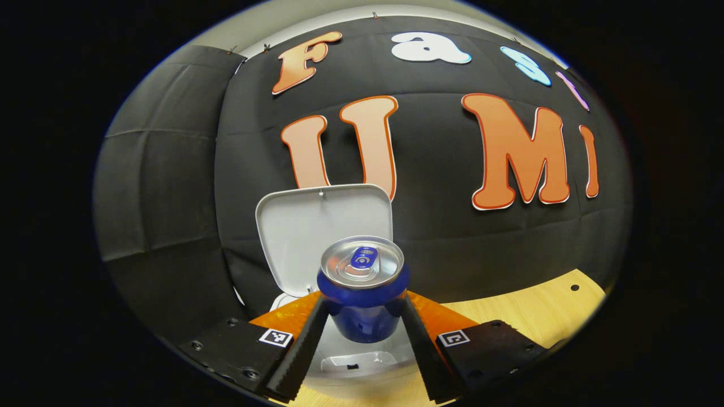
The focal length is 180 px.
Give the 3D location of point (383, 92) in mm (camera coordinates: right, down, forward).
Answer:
(53, -338, 387)

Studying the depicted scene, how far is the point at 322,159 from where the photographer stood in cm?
47.8

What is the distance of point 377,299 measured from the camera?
0.094 metres

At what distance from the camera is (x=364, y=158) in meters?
0.417

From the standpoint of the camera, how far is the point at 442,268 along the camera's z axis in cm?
44.5

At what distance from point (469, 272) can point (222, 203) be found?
847 mm

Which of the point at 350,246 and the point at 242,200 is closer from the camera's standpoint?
the point at 350,246

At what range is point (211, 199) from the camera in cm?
49.3

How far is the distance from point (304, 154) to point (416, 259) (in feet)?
1.499

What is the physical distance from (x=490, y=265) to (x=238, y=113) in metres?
1.074

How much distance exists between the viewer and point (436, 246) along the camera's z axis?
42.7 centimetres

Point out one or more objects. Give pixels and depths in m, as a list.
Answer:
- pop can (362,294): 0.094 m

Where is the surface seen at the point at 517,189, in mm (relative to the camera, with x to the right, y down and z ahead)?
(390, -48, 334)

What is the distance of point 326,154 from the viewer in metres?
0.472

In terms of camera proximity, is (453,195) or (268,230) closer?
(268,230)

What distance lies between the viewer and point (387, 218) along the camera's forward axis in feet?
0.940

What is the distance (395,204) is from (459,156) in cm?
20.0

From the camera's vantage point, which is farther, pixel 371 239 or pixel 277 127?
pixel 277 127
